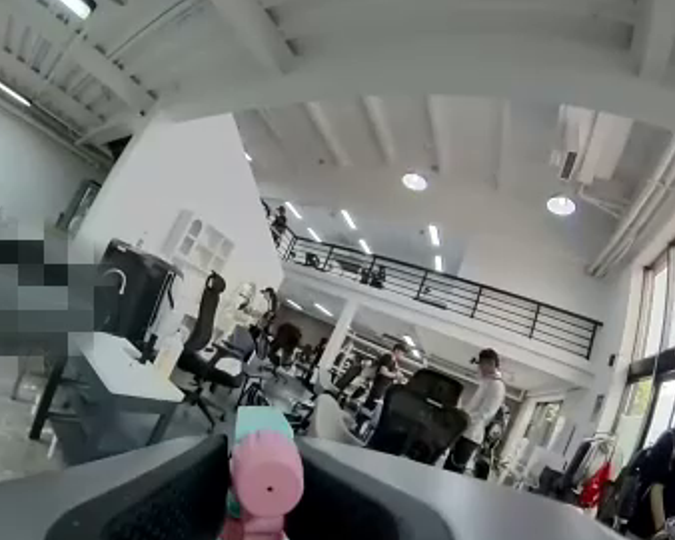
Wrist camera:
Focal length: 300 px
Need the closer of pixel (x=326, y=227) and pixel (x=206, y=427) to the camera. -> Pixel (x=206, y=427).
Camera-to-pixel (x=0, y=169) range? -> 2.85 m.
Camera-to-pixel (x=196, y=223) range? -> 3.95 m.
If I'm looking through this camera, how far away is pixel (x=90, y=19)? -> 1.62 m.
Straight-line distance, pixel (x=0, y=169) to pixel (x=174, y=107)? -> 3.87 m.
